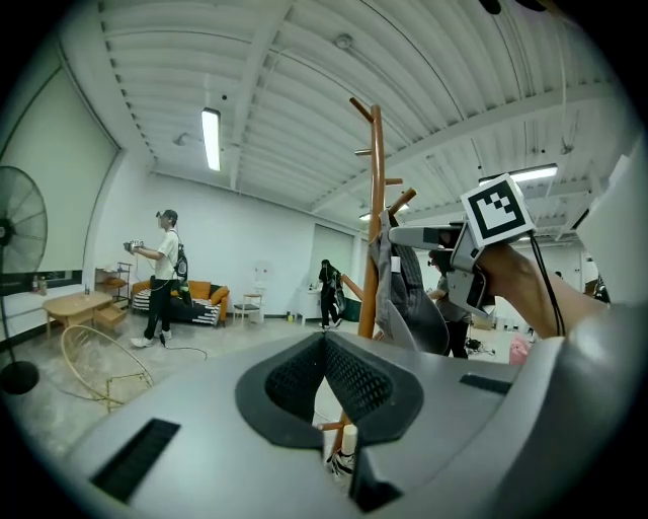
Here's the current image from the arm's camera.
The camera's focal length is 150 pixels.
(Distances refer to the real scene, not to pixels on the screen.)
dist point (291,292) to point (446,186): 5.3 meters.
point (262,240) distance from lens: 4.4 meters.
point (216,209) depth estimate: 3.7 meters.
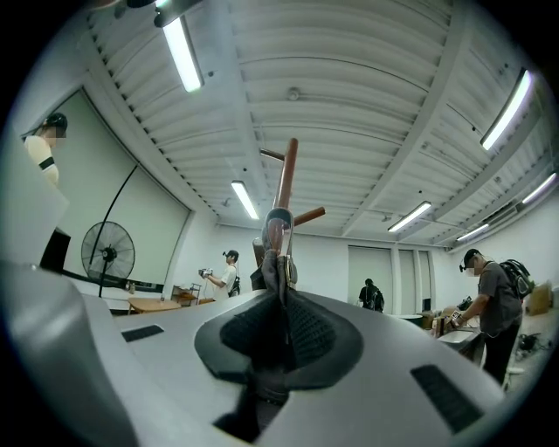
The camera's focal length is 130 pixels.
dist point (291,124) to point (391,150): 1.7 meters.
point (198,264) distance from lens: 4.4 meters.
point (218,262) depth estimate: 4.6 meters.
